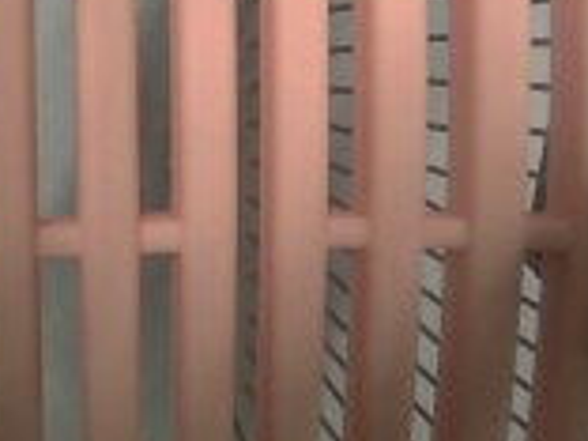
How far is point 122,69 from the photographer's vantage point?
7.7 centimetres

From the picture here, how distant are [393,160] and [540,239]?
1.9 centimetres

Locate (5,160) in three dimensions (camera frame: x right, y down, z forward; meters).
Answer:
(-0.028, -0.006, 0.077)

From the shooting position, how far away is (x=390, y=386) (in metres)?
0.085

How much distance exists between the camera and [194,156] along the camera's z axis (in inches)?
3.11

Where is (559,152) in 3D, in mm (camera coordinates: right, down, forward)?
(28, -7, 89)

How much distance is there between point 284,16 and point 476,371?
0.041 m

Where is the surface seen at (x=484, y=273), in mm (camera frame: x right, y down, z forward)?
(19, 5, 86)

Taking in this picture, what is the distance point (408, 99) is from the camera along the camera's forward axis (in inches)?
3.24

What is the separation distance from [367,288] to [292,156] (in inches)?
0.61

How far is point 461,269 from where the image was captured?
0.086 m

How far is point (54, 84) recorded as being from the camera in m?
0.121

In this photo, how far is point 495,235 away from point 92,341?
1.64 inches

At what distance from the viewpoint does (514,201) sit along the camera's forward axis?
3.37 inches

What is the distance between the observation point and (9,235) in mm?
78

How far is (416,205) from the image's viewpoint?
3.28 inches
